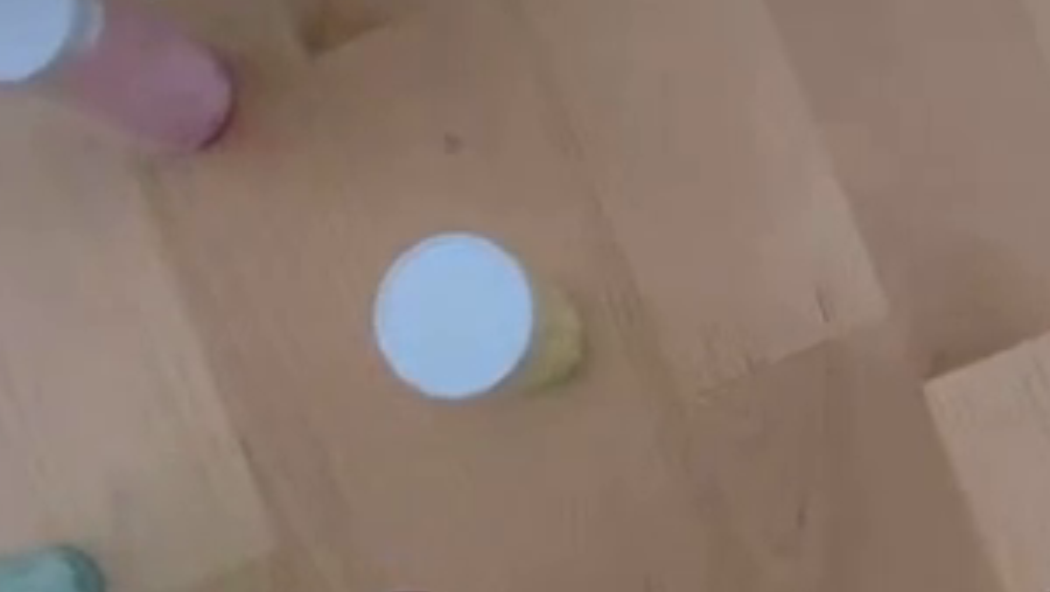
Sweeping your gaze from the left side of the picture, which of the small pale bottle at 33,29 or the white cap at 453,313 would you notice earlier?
the small pale bottle

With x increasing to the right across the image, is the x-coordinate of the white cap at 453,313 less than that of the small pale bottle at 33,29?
no

